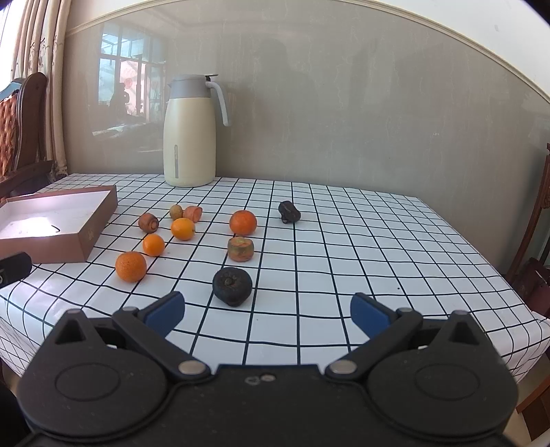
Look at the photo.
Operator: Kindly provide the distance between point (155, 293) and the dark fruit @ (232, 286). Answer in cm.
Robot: About 9.1cm
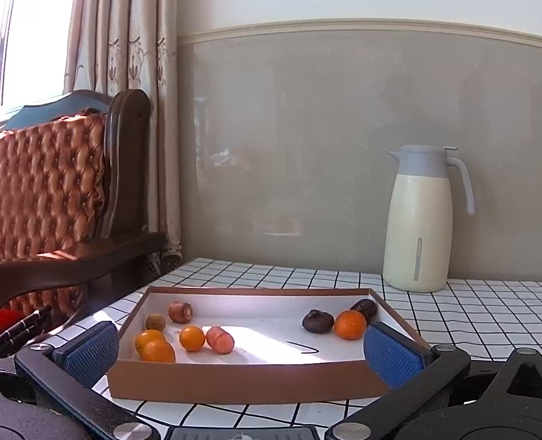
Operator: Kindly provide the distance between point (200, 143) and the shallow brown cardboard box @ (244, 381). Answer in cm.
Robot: About 66.5cm
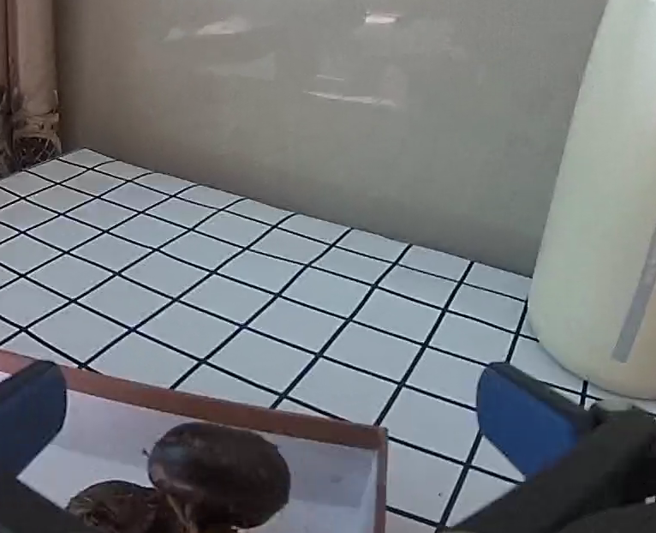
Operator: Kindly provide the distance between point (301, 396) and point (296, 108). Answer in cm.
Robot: About 26.7cm
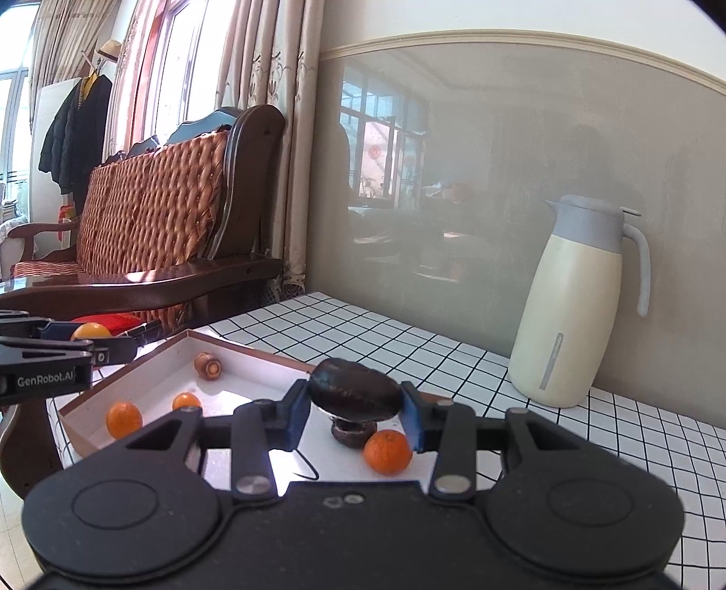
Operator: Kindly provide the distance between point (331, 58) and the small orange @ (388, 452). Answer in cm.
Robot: About 76.4cm
